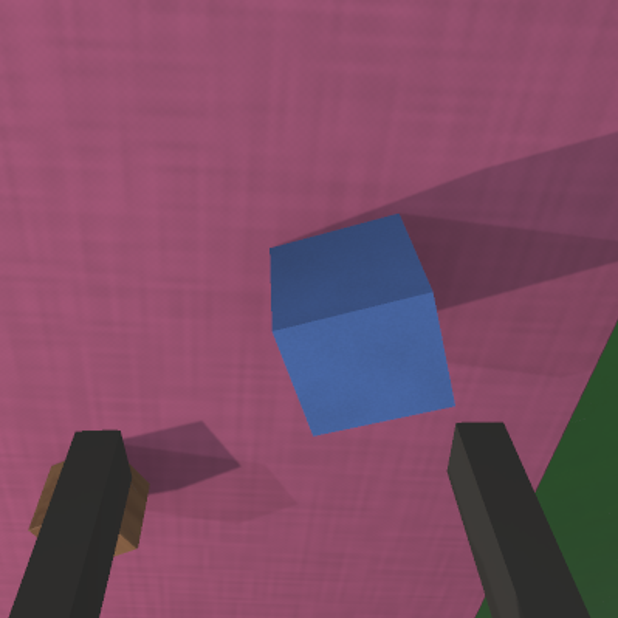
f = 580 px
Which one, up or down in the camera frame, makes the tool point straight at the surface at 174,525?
Down
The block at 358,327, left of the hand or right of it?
Right
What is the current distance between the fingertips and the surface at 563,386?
145 millimeters
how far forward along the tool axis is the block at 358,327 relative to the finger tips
44 millimeters
